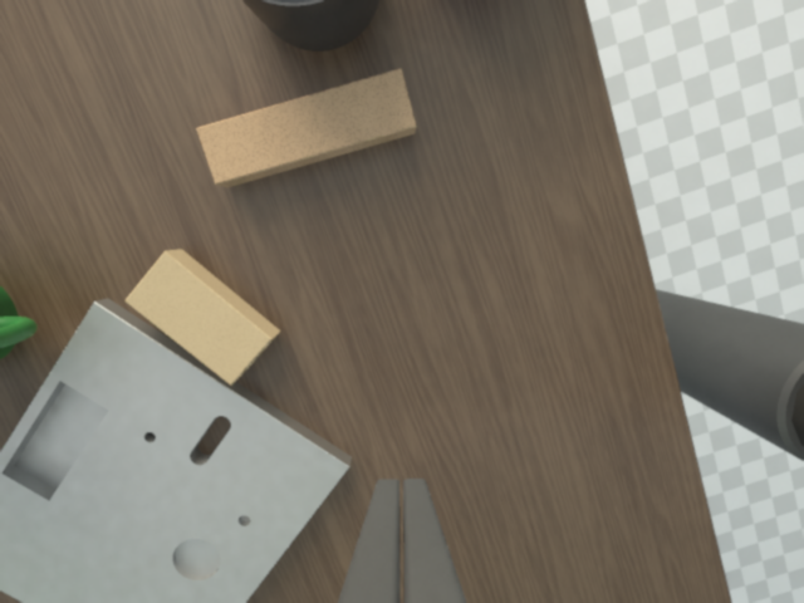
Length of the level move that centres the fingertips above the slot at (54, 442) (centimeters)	22.7 cm
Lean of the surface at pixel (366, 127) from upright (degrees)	90 degrees
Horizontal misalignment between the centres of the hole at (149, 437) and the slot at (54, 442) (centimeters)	6.1 cm
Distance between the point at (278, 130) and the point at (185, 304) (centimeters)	11.5 cm
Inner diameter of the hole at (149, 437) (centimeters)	0.7 cm
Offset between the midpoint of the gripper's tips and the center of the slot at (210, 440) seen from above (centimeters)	13.3 cm
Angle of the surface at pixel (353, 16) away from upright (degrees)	6 degrees
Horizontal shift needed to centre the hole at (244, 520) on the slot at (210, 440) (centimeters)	6.1 cm
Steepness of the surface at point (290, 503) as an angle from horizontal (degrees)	0 degrees
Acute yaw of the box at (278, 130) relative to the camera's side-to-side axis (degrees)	16 degrees
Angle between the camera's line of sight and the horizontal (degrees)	80 degrees
